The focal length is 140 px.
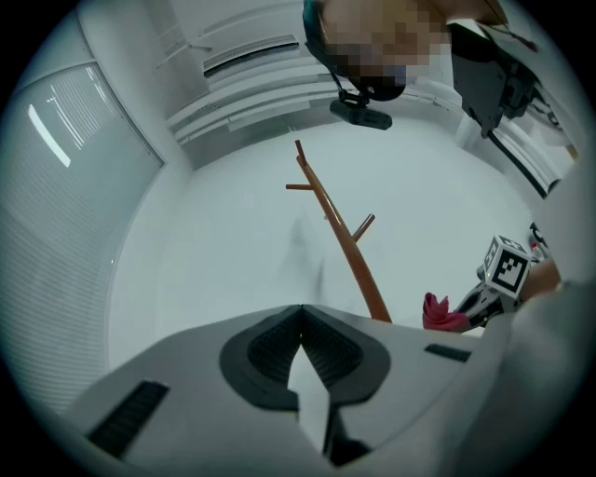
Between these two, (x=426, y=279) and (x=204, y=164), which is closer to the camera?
(x=426, y=279)

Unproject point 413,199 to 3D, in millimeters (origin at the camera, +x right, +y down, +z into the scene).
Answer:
(563, -182, 560)

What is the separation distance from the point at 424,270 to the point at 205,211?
1.13 metres

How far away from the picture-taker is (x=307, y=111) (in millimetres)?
1229

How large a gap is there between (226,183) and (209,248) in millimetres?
477

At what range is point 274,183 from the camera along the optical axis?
75.6cm

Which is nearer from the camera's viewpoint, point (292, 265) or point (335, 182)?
point (292, 265)

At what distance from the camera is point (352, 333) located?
69 millimetres

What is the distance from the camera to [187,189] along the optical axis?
94.3 cm

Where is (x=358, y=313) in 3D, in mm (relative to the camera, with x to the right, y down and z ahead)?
(202, 252, 408)

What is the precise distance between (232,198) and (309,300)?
67.9cm

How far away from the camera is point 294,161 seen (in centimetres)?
82.4

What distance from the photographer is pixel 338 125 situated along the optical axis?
39.90 inches

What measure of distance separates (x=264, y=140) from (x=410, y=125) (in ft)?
4.70

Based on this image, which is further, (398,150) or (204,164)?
(204,164)

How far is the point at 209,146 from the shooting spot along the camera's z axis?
121.5cm

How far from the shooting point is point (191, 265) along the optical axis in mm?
596
